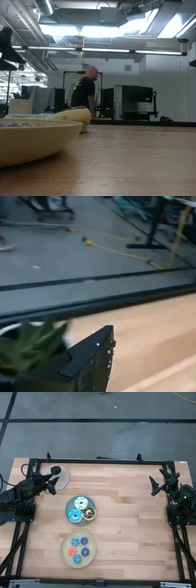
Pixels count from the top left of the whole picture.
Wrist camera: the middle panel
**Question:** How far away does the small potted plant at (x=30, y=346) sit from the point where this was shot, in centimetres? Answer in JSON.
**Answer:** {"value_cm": 20}

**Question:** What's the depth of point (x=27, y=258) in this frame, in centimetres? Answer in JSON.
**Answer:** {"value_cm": 214}

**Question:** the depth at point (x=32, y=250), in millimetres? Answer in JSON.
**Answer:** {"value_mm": 2308}

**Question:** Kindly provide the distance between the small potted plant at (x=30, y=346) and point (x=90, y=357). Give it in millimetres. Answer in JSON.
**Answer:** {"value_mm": 141}

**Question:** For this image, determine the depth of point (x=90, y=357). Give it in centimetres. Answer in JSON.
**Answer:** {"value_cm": 7}

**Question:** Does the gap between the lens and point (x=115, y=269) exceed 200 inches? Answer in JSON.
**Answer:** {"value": false}

